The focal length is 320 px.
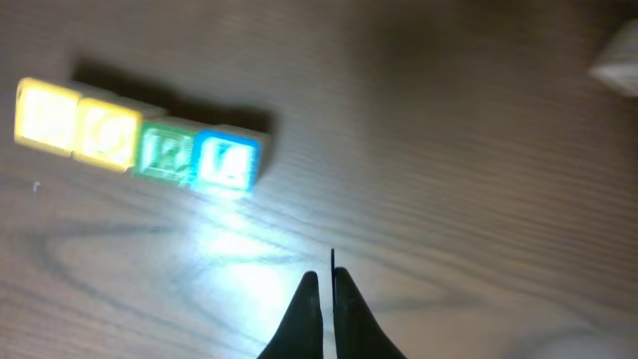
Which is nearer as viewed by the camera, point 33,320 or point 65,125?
point 65,125

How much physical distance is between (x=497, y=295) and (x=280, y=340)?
7.73 inches

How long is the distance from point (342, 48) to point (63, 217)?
0.20 meters

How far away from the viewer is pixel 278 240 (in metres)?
0.20

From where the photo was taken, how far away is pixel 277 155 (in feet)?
0.62

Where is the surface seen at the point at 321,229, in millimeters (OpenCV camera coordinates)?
(3, 32, 198)

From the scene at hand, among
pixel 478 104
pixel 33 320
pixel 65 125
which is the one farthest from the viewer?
pixel 33 320

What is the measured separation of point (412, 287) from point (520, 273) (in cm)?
6.8

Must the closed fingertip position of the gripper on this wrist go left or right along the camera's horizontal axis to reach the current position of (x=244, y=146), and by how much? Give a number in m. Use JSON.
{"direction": "left", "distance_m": 0.034}

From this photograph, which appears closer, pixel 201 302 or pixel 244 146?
pixel 244 146

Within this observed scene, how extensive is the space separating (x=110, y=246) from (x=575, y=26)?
297mm

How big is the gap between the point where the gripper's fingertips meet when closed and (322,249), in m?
0.11

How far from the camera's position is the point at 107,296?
21.5 cm

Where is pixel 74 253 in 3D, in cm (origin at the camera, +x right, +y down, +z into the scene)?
(-15.7, 4.9, 20.8)

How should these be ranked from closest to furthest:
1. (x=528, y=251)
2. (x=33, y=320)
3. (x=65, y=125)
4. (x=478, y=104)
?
(x=65, y=125) → (x=478, y=104) → (x=528, y=251) → (x=33, y=320)

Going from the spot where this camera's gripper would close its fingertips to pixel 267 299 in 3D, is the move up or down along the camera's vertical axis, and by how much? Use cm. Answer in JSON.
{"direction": "down", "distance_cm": 4.5}

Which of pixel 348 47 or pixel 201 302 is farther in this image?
pixel 201 302

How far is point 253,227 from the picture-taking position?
20.0cm

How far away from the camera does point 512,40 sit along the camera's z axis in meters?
0.17

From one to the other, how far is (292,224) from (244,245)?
0.03 metres

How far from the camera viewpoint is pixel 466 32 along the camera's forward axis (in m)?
0.17

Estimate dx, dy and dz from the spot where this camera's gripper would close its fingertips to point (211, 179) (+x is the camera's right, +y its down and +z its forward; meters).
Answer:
(-0.052, -0.034, 0.067)

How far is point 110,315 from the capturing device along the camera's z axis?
21.8 cm

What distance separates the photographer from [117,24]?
17.4 cm

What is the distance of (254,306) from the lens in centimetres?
21.3

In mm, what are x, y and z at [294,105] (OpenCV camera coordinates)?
(-12, -41, 181)

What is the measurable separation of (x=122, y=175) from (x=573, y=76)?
0.26 m
